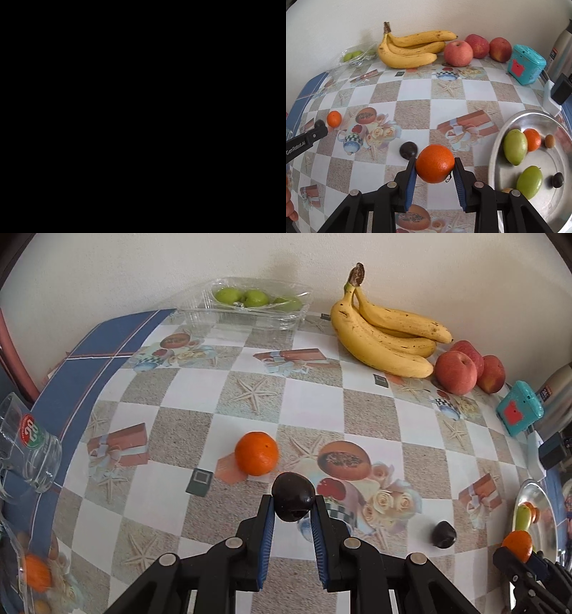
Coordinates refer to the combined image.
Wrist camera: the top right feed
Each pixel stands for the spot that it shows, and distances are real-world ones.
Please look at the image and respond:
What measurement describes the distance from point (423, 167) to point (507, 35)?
48.2 centimetres

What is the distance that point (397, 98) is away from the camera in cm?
24.9

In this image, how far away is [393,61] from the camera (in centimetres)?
29.5

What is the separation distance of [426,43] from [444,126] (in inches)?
9.88

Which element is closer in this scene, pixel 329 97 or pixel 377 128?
pixel 377 128

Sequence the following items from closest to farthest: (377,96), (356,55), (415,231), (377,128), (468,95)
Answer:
(415,231)
(377,128)
(468,95)
(377,96)
(356,55)

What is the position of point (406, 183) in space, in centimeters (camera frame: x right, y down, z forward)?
(-1.6, 4.6, 7.9)

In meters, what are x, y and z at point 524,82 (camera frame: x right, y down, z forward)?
(0.241, -0.093, 0.244)

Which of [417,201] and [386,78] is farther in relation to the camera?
[386,78]

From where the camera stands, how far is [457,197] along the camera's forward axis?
0.141 metres

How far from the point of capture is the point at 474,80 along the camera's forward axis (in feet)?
0.855

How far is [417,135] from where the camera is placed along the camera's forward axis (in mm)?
200

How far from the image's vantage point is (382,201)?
0.057 m

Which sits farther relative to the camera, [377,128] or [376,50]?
[376,50]

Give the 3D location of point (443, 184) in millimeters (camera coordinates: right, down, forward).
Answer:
(20, 93, 154)

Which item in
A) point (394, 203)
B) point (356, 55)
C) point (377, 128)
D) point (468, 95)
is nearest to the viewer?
point (394, 203)

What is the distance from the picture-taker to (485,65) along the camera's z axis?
11.84 inches

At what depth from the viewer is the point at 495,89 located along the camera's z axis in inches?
9.60

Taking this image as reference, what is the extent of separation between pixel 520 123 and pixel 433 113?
15.4 cm

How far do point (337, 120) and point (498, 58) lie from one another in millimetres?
445

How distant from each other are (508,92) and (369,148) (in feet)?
1.001

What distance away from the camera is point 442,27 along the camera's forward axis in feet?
1.093

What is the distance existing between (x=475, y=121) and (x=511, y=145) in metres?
0.076
